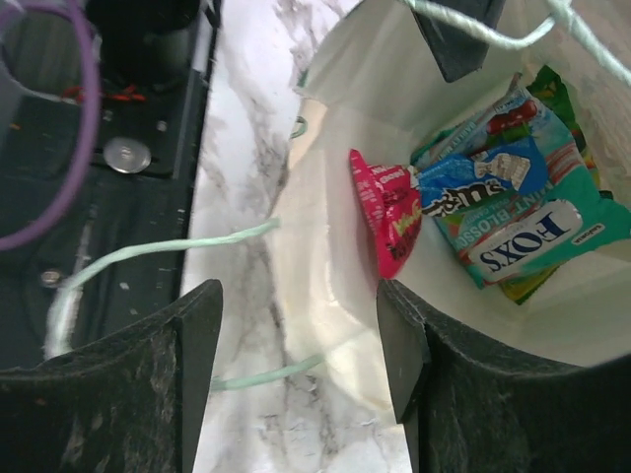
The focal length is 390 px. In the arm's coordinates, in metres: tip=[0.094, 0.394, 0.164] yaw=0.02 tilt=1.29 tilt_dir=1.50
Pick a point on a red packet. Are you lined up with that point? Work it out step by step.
Red packet: pixel (390, 232)
Where the gripper would land if lowered vertically: (241, 339)
Error right in the picture: about 0.076 m
Error up in the picture: about 0.056 m
Picture right, in the arm's axes = (cos(yaw), sin(yaw)) = (cos(0.02), sin(0.02)) = (1.000, 0.020)
Picture up, in the arm's axes = (-sin(yaw), cos(yaw)) = (-0.020, 1.000)
Move = error right * picture right + error up * picture up = 0.076 * (1.000, 0.020) + 0.056 * (-0.020, 1.000) = (0.075, 0.058) m
Goal = tip + move = (0.094, 0.394) + (0.075, 0.058) = (0.169, 0.452) m
Length of the move = sqrt(0.075^2 + 0.058^2) = 0.095 m
Lined up (within 0.02 m)? 0.095 >= 0.02, so no
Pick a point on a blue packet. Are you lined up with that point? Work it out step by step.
Blue packet: pixel (458, 181)
Where the gripper would land if lowered vertically: (241, 339)
Error right in the picture: about 0.161 m
Error up in the picture: about 0.125 m
Picture right, in the arm's axes = (cos(yaw), sin(yaw)) = (cos(0.02), sin(0.02)) = (1.000, 0.020)
Picture up, in the arm's axes = (-sin(yaw), cos(yaw)) = (-0.020, 1.000)
Move = error right * picture right + error up * picture up = 0.161 * (1.000, 0.020) + 0.125 * (-0.020, 1.000) = (0.159, 0.128) m
Goal = tip + move = (0.094, 0.394) + (0.159, 0.128) = (0.253, 0.522) m
Length of the move = sqrt(0.159^2 + 0.128^2) = 0.204 m
Lined up (within 0.02 m)? 0.204 >= 0.02, so no
